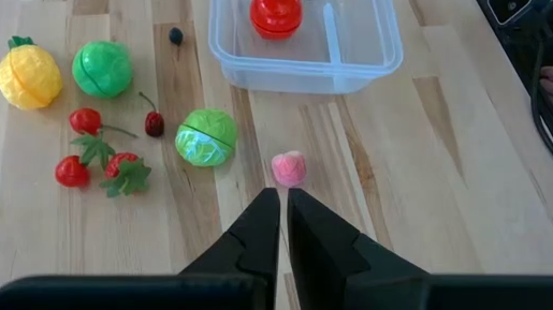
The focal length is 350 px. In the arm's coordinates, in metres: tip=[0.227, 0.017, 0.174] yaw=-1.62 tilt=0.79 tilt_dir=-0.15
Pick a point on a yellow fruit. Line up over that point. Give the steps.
Yellow fruit: pixel (29, 74)
Going straight down, the gripper lands at: (248, 270)
Error right in the picture ≈ -0.188 m
Error up in the picture ≈ 0.149 m
Picture right, in the arm's axes = (cos(yaw), sin(yaw)) = (cos(-1.62), sin(-1.62)) = (-0.049, -0.999)
Picture up, in the arm's axes = (-sin(yaw), cos(yaw)) = (0.999, -0.049)
Move = error right × picture right + error up × picture up = -0.188 × (-0.049, -0.999) + 0.149 × (0.999, -0.049) = (0.158, 0.181) m
Goal = tip + move = (0.227, 0.017) + (0.158, 0.181) = (0.385, 0.198) m
Length of the move = √(0.158² + 0.181²) = 0.240 m
Lined up before moving (within 0.02 m)? 0.240 ≥ 0.02, so no
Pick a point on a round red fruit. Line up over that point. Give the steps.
Round red fruit: pixel (72, 174)
Going straight down, the gripper lands at: (248, 270)
Error right in the picture ≈ -0.147 m
Error up in the picture ≈ 0.072 m
Picture right, in the arm's axes = (cos(yaw), sin(yaw)) = (cos(-1.62), sin(-1.62)) = (-0.049, -0.999)
Picture up, in the arm's axes = (-sin(yaw), cos(yaw)) = (0.999, -0.049)
Move = error right × picture right + error up × picture up = -0.147 × (-0.049, -0.999) + 0.072 × (0.999, -0.049) = (0.079, 0.143) m
Goal = tip + move = (0.227, 0.017) + (0.079, 0.143) = (0.306, 0.160) m
Length of the move = √(0.079² + 0.143²) = 0.163 m
Lined up before moving (within 0.02 m)? 0.163 ≥ 0.02, so no
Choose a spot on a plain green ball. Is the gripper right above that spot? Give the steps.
Plain green ball: pixel (102, 67)
Going straight down, the gripper lands at: (248, 270)
Error right in the picture ≈ -0.131 m
Error up in the picture ≈ 0.162 m
Picture right, in the arm's axes = (cos(yaw), sin(yaw)) = (cos(-1.62), sin(-1.62)) = (-0.049, -0.999)
Picture up, in the arm's axes = (-sin(yaw), cos(yaw)) = (0.999, -0.049)
Move = error right × picture right + error up × picture up = -0.131 × (-0.049, -0.999) + 0.162 × (0.999, -0.049) = (0.168, 0.123) m
Goal = tip + move = (0.227, 0.017) + (0.168, 0.123) = (0.395, 0.140) m
Length of the move = √(0.168² + 0.123²) = 0.208 m
Lined up (within 0.02 m)? 0.208 ≥ 0.02, so no
